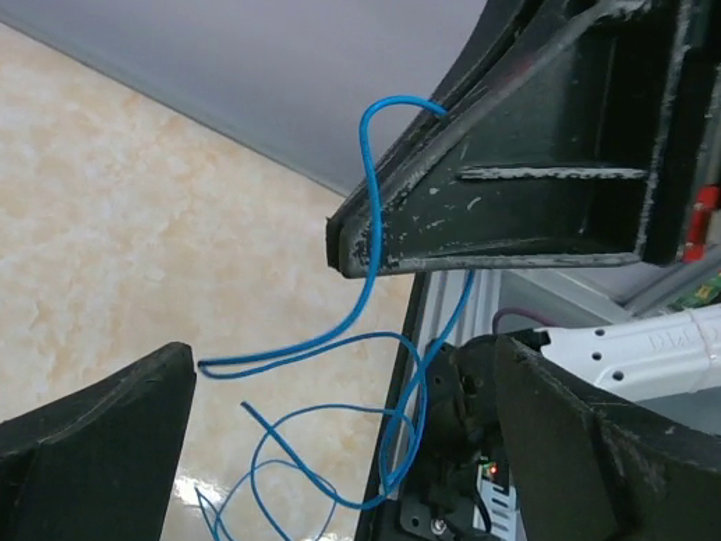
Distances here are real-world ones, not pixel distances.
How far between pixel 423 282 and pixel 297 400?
223mm

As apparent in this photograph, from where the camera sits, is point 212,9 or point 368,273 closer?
point 368,273

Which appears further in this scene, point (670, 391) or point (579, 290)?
point (579, 290)

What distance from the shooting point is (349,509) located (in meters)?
0.44

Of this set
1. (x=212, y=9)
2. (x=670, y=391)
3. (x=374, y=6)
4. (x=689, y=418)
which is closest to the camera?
(x=670, y=391)

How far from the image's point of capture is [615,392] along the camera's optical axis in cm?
39.2

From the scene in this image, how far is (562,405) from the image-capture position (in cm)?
10.1

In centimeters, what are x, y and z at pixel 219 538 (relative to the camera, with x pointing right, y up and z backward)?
(-10.4, -19.8, -39.0)

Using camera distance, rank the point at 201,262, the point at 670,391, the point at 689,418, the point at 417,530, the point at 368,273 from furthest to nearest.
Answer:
the point at 689,418, the point at 201,262, the point at 417,530, the point at 670,391, the point at 368,273

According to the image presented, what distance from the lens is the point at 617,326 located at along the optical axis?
0.42m

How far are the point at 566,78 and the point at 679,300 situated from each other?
754 millimetres

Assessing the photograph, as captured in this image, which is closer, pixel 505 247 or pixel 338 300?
pixel 505 247

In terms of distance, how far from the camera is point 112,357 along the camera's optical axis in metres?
0.43

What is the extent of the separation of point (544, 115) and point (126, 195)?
47.3 centimetres

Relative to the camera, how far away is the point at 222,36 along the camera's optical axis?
60.9cm

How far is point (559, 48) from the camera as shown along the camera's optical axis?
0.409 feet

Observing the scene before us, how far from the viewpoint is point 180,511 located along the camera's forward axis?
38.9 centimetres

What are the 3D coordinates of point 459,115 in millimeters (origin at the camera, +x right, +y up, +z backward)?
(23, 36, -128)

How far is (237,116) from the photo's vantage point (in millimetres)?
667

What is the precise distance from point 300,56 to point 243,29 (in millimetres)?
68

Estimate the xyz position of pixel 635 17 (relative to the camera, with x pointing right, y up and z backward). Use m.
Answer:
(0.064, 0.059, -0.131)

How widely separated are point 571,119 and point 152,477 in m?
0.13

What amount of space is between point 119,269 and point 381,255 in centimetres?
41.1
